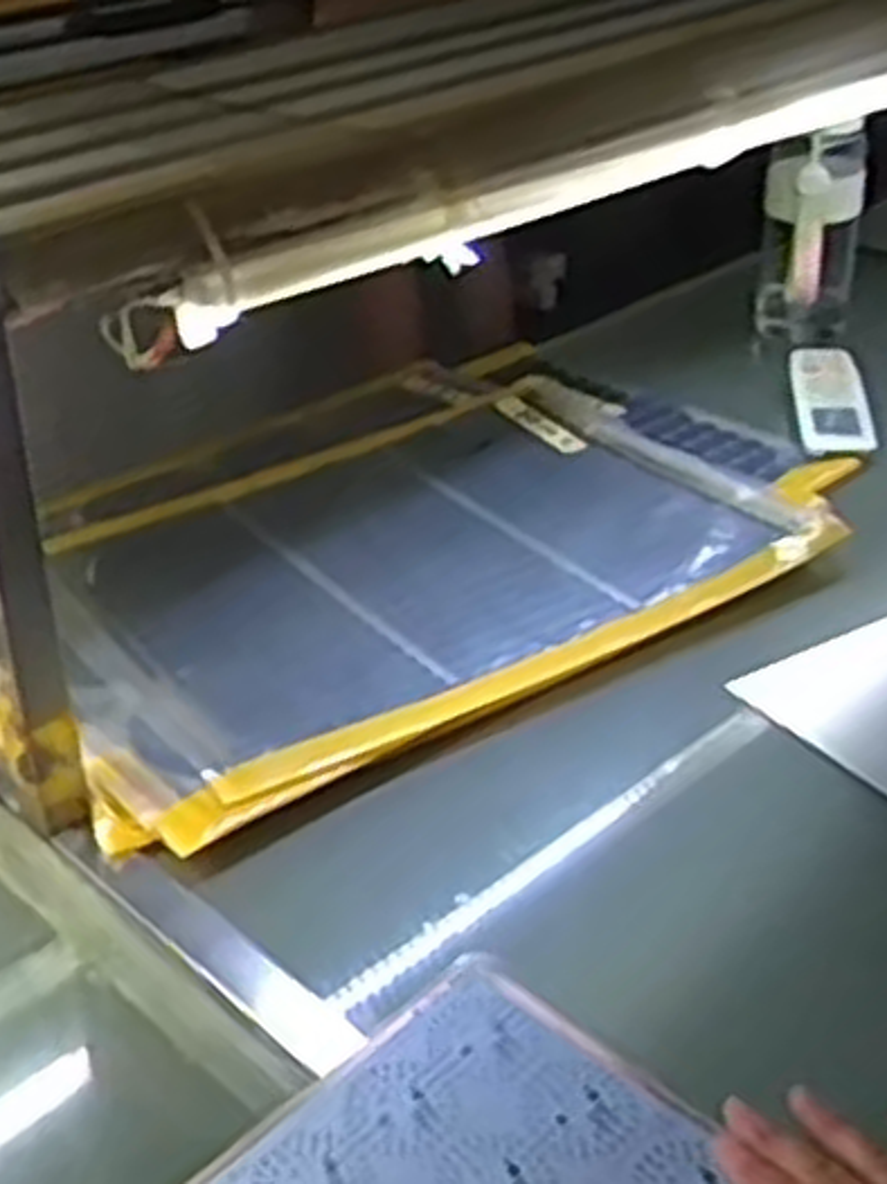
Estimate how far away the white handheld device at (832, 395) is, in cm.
117.9
